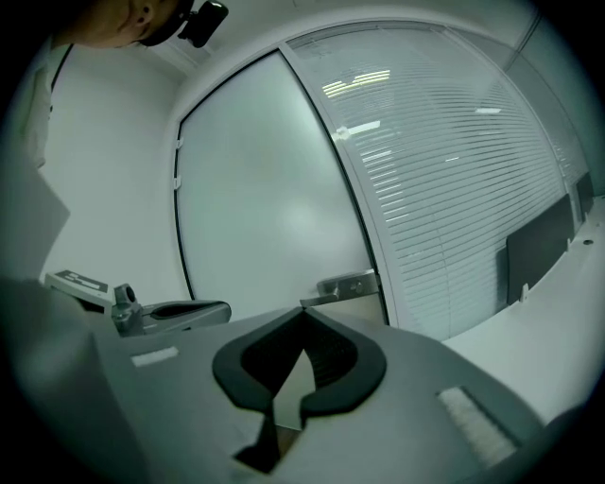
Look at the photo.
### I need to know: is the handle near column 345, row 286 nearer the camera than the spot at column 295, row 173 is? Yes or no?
yes

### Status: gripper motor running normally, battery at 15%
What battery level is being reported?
The battery level is reported as 15%.

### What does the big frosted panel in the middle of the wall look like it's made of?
Frosted glass

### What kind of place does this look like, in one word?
Office

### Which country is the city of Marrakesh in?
Morocco

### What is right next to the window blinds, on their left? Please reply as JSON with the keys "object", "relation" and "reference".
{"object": "door", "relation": "next to", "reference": "window blinds"}

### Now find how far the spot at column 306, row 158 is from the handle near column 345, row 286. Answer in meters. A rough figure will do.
around 0.40 m

